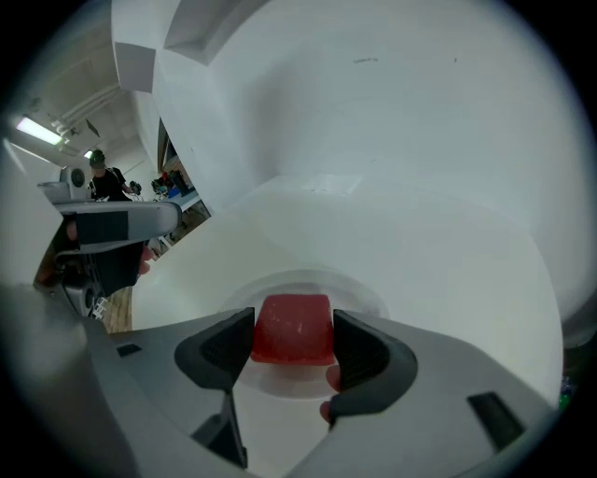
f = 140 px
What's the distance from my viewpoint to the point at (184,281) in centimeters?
22.7 cm
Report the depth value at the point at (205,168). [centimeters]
49.8 cm
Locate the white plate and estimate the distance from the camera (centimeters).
(359,293), 14.3 cm
